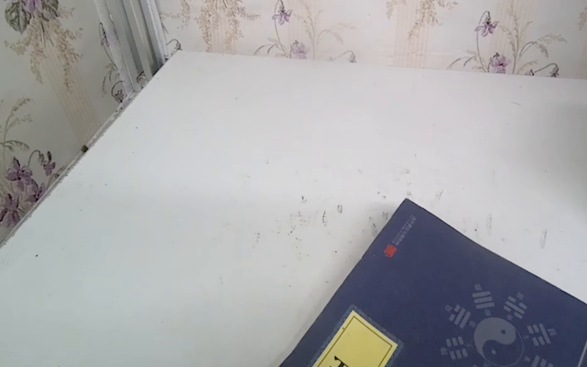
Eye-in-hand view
Q1. Need depth of the navy book at (432, 339) from the camera. Tell me briefly.
A1. 21.6 cm.

Q2. Tell me the distance between the surface at (186, 214) and the navy book at (432, 339). Tell me briefly.
A2. Looks like 19.3 cm.

Q3. Depth estimate for the surface at (523, 296), please. Tell me briefly.
A3. Close to 22.0 cm.

Q4. Along the viewing direction, how far away is the surface at (516, 105)? Answer in a sentence.
A4. The depth is 39.1 cm.

Q5. How far from the surface at (516, 105) is the surface at (381, 166)? Tell me briefly.
A5. Around 16.6 cm, point to point.

